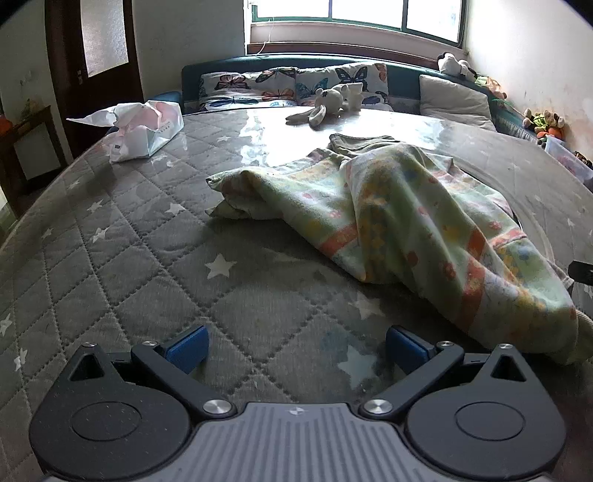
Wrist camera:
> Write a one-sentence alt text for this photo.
A gripper with two blue-tipped fingers faces a crumpled floral cloth on a grey, star-patterned quilted surface, with cushions and soft toys behind.
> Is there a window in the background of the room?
Yes, there is a window at the back of the room.
> Which is nearer to the camera, would you say: the quilted counter at (148,241) or point (275,60)?
The quilted counter at (148,241).
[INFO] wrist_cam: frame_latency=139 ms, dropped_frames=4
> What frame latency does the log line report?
139 ms
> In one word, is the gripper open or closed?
Open
